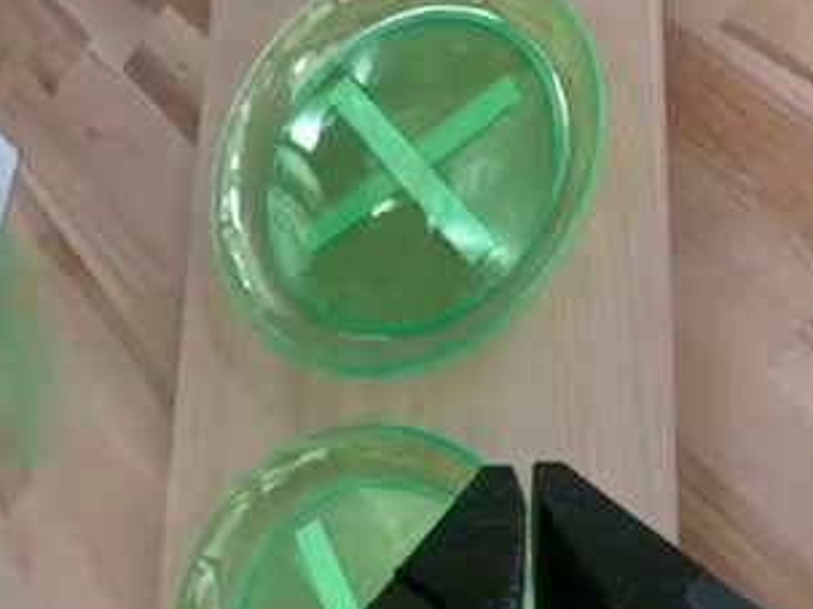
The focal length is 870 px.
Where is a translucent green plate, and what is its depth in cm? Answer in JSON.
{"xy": [414, 122], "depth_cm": 32.1}
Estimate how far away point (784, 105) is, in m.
0.30
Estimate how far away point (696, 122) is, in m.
0.32
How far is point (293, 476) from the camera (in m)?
0.31
